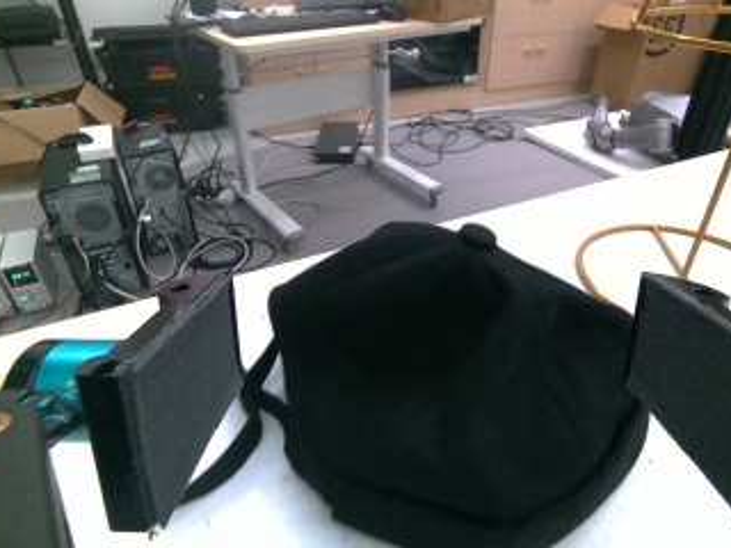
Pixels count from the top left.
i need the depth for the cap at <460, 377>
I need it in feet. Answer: 0.6
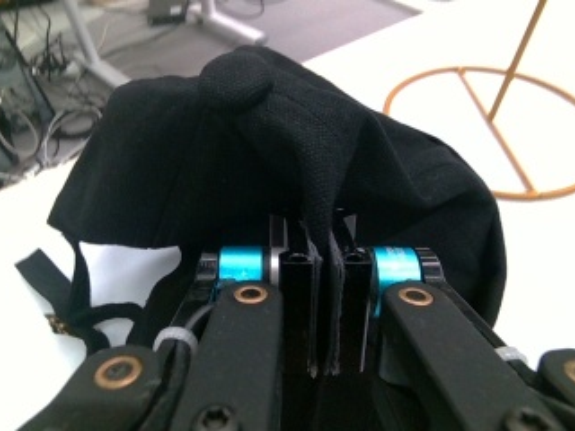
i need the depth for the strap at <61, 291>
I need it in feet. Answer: 0.7
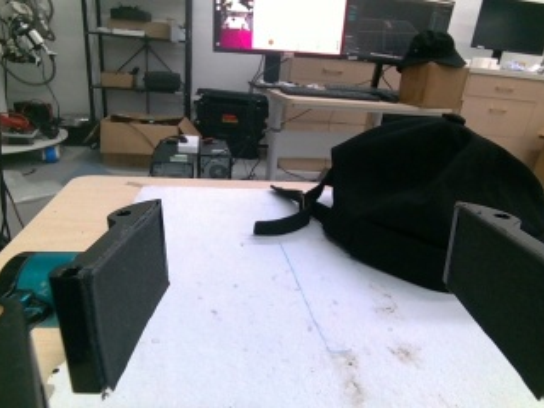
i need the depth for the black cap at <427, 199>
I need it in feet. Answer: 0.9
